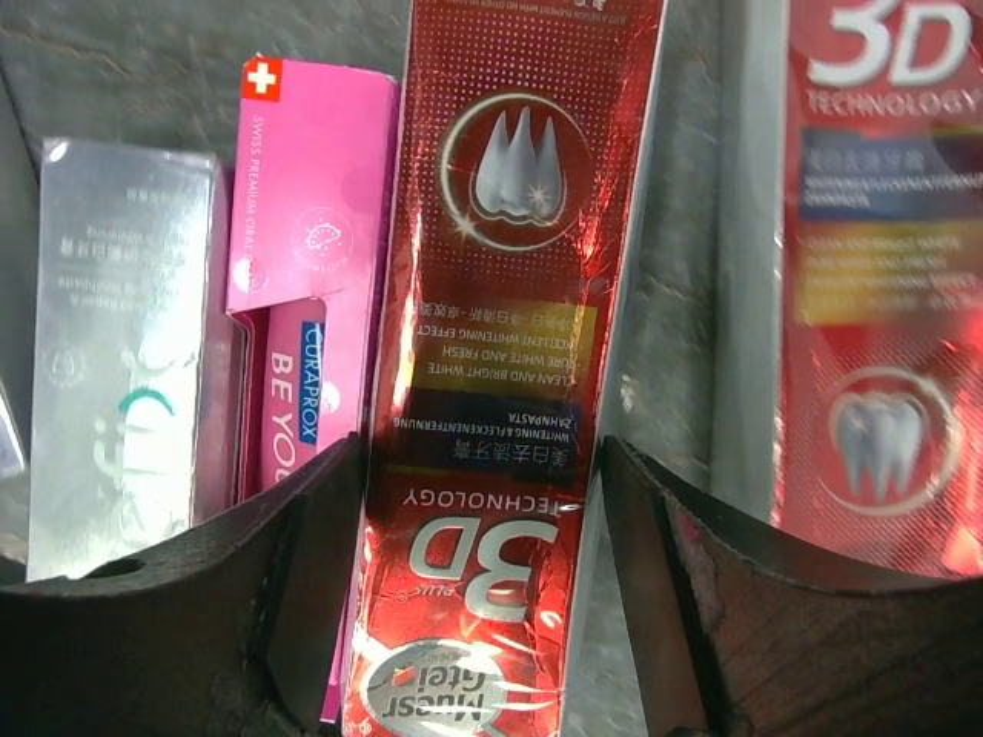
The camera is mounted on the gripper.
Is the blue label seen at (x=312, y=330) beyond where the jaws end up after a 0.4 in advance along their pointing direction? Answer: yes
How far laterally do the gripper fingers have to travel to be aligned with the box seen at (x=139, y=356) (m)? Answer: 0.084 left
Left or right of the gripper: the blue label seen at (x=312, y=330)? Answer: left
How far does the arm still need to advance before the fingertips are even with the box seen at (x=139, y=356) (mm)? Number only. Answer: 18
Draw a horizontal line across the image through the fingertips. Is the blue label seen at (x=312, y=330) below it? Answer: no
